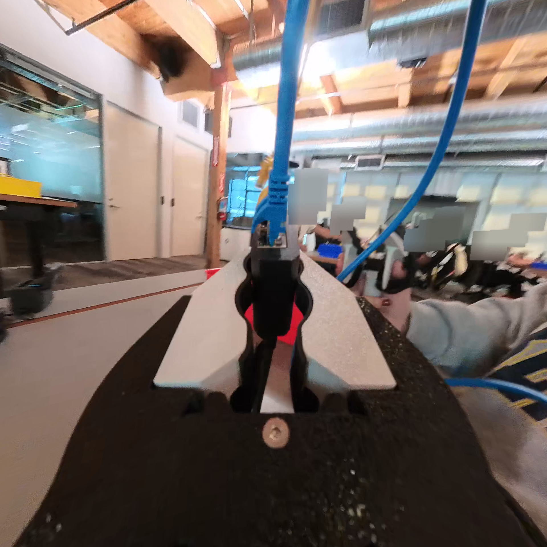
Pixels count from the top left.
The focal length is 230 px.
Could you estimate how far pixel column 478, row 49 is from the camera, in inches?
About 118.2 in
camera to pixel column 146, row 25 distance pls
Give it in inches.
About 128.5 in
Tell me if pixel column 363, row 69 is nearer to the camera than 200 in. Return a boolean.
True
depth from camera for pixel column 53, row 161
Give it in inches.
About 119.2 in
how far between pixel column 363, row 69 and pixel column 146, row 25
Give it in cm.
About 327.0 cm
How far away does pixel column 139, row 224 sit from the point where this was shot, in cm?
About 416.2 cm
